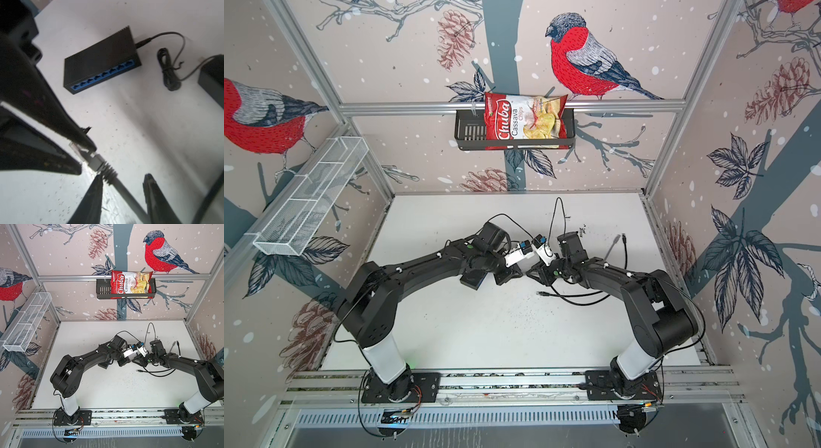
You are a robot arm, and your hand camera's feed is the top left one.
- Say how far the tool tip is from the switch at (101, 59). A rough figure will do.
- 7 in
